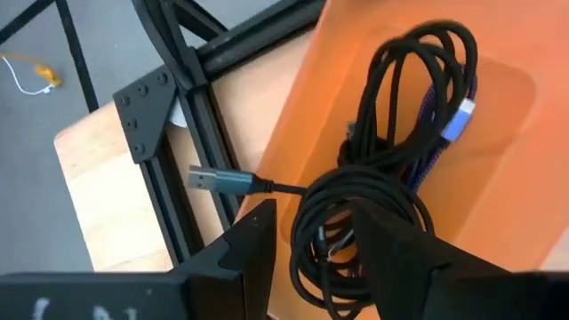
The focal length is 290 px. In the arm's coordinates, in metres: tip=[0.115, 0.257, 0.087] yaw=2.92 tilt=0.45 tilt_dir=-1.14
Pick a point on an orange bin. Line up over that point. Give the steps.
Orange bin: at (492, 190)
Where the gripper would land: (327, 201)
Offset right in the picture ~ 0.092 m
Offset up in the picture ~ 0.002 m
Picture right, in the arm's axes = (cos(yaw), sin(yaw)) = (cos(2.92), sin(2.92)) = (-0.976, 0.220)
Picture up, in the arm's axes = (-sin(yaw), cos(yaw)) = (-0.220, -0.976)
Move = offset right * picture right + offset up * picture up = 0.092 * (-0.976, 0.220) + 0.002 * (-0.220, -0.976) = (-0.090, 0.018) m
Target = tip + move = (0.115, 0.257) + (-0.090, 0.018) = (0.025, 0.275) m
Distance to move = sqrt((-0.090)**2 + 0.018**2) = 0.092 m
Already lined up (within 0.02 m)? 0.092 >= 0.02, so no
